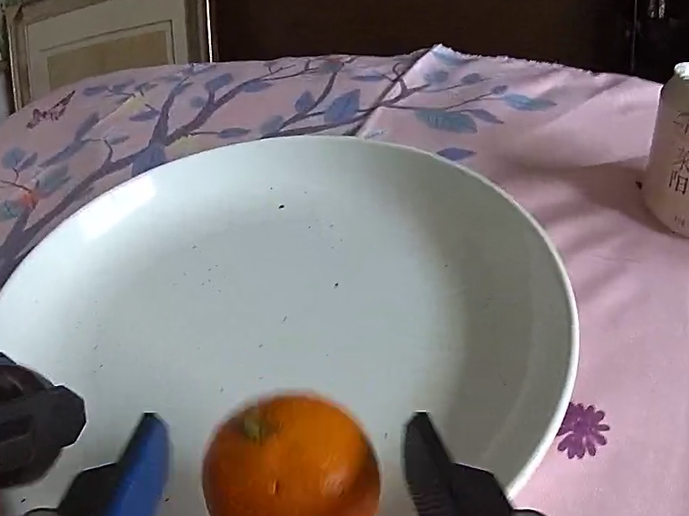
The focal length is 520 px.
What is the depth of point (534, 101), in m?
0.362
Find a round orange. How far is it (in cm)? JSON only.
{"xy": [290, 490], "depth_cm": 10.1}
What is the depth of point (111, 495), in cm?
8.5
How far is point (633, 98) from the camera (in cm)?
34.9
